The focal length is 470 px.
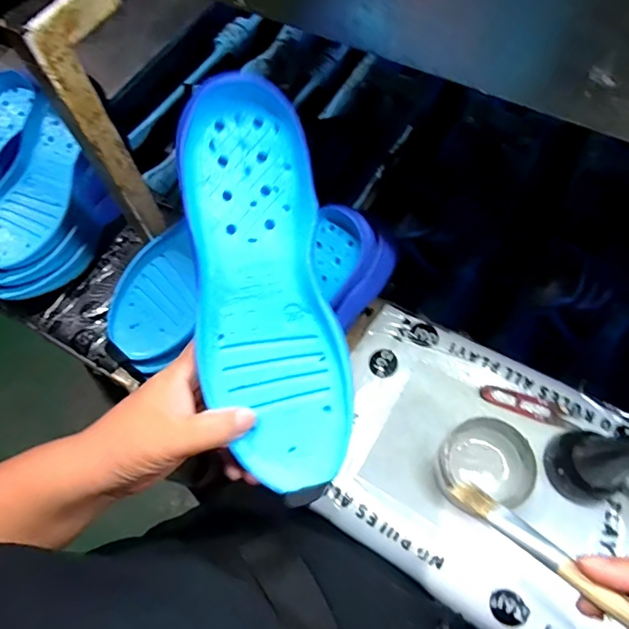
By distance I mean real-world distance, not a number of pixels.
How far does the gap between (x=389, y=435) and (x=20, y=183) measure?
53.3cm

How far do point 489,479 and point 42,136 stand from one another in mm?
632

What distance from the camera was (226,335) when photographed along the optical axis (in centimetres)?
30.0

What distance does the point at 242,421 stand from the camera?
0.29 meters

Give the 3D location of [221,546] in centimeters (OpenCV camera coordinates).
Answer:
(-6.7, 16.8, 33.9)

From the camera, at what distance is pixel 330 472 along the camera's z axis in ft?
0.96

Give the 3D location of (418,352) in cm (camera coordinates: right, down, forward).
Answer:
(11.8, 4.4, 53.0)

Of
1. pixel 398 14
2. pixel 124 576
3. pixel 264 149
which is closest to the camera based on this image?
pixel 124 576

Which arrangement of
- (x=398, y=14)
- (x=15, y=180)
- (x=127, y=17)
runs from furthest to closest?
1. (x=127, y=17)
2. (x=15, y=180)
3. (x=398, y=14)

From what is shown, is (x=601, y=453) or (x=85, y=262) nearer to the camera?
(x=601, y=453)

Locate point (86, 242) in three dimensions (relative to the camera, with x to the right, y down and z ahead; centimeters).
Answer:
(-28.8, -9.0, 58.7)

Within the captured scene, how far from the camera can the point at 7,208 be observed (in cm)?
56.6

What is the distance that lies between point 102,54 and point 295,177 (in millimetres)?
808

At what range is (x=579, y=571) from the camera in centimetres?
22.4

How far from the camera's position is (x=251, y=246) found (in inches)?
11.59

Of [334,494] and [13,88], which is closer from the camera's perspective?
[334,494]

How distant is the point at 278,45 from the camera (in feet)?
2.88

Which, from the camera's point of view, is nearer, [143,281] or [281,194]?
[281,194]

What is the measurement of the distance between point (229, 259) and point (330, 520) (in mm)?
298

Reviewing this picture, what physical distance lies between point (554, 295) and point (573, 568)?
1.325ft

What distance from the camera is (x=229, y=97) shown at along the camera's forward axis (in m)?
0.27

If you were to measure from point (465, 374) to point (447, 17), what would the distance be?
372 millimetres

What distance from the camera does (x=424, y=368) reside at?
1.716 ft
